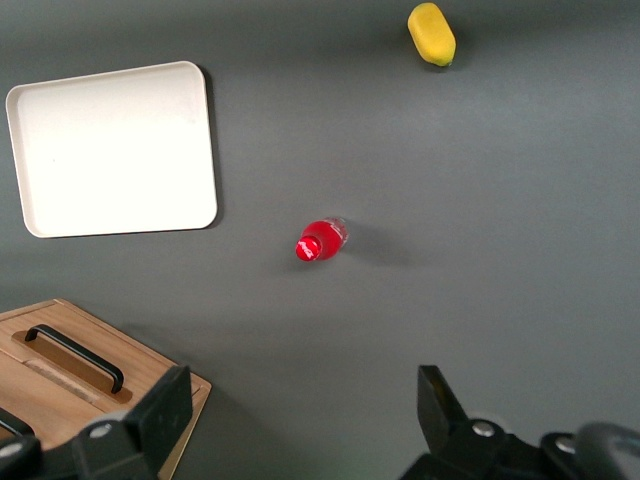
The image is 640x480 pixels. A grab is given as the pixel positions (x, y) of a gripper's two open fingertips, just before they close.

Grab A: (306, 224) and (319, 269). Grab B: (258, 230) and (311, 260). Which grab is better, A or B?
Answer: A

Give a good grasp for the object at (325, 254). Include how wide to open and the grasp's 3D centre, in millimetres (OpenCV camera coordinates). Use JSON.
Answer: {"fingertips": [[304, 225], [333, 262]], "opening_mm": 56, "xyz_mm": [-7, 4, 464]}

